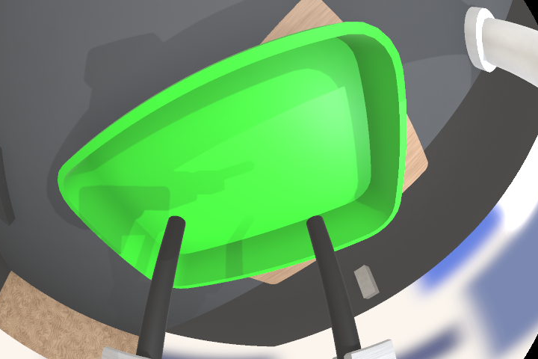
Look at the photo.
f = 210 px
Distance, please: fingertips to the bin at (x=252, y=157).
Around 8.5 cm, I'd say.

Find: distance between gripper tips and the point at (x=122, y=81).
Around 16.0 cm, I'd say.

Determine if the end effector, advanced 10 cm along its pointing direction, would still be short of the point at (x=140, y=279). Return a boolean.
False

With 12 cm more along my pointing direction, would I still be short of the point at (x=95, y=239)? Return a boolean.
False

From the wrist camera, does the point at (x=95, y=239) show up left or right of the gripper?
Pretty sure it's left.

